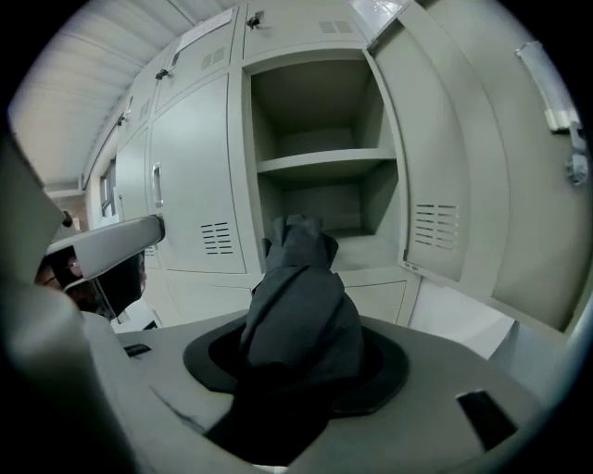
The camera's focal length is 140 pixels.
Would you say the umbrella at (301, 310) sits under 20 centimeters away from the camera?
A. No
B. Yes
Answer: B
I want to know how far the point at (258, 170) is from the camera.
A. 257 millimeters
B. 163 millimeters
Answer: A
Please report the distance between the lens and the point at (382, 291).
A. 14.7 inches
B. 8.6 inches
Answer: B
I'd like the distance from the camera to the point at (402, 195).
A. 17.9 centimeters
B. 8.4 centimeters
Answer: A
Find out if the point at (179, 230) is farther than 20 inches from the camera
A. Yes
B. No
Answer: B
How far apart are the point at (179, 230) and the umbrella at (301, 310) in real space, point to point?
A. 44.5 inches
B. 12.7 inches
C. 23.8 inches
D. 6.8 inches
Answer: B
